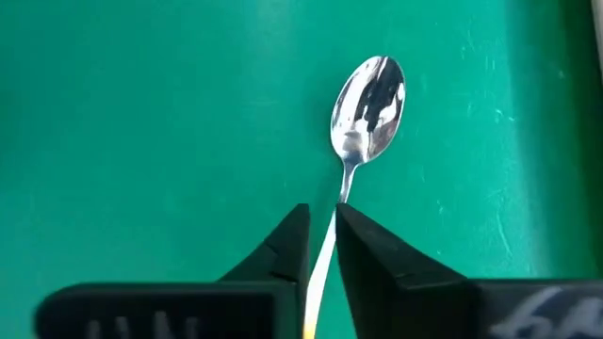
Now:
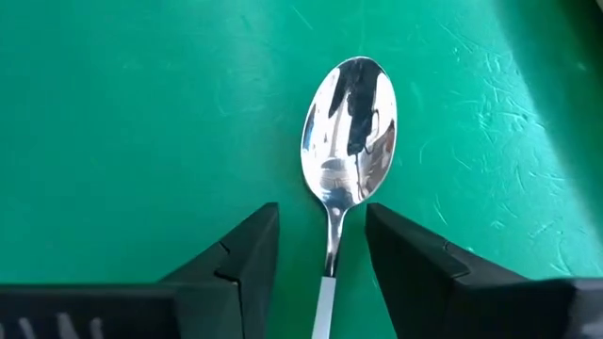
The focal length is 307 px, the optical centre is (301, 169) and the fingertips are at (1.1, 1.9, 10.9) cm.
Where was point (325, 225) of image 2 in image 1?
[341, 175]
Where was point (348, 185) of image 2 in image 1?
[361, 149]
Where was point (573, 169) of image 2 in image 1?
[529, 156]
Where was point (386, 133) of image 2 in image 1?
[391, 121]
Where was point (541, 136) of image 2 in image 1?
[512, 129]
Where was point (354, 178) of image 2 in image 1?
[366, 145]
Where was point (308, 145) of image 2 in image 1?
[336, 122]
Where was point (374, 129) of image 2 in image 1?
[383, 117]
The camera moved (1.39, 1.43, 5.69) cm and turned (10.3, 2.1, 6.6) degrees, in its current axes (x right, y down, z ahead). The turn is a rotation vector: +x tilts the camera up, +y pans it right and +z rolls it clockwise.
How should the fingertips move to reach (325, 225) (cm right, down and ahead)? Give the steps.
Same point in image 1: (341, 175)
Lens distortion: small
Without the rotation = (341, 175) rotated by (-10.3, -2.1, -6.6) degrees = (334, 227)
Shift in x = 334 - 325 = 9 px, too small to triangulate
Depth by eye ~ 11.2 cm
Right of the camera = (x - centre x) * depth / focal length = (325 - 301) * 11.2 / 307 = 0.9 cm
Down from the camera = (y - centre y) * depth / focal length = (225 - 169) * 11.2 / 307 = 2.0 cm
Offset = (right, down, depth) - fingertips = (0.9, 2.0, 11.2) - (1.1, 1.9, 10.9) = (-0.2, 0.1, 0.3) cm
Between the fingers? yes
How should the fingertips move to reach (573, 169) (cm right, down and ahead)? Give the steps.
Same point in image 1: (529, 156)
Lens distortion: small
Without the rotation = (529, 156) rotated by (-10.3, -2.1, -6.6) degrees = (512, 186)
Shift in x = 512 - 573 = -61 px
Pixels from centre = 512 - 301 = 211 px
Depth = (focal length * move right - pixels from centre * move ahead) / shift = (307 * 1.39 - 211 * 5.69) / (-61) = (426.73 - 1200.59) / (-61) = -773.86 / (-61) = 12.7 cm
Right of the camera = (x - centre x) * depth / focal length = (573 - 301) * 12.7 / 307 = 11.3 cm
Down from the camera = (y - centre y) * depth / focal length = (169 - 169) * 12.7 / 307 = 0.0 cm
Offset = (right, down, depth) - fingertips = (11.3, 0.0, 12.7) - (1.1, 1.9, 10.9) = (10.2, -1.9, 1.8) cm
Between the fingers? no
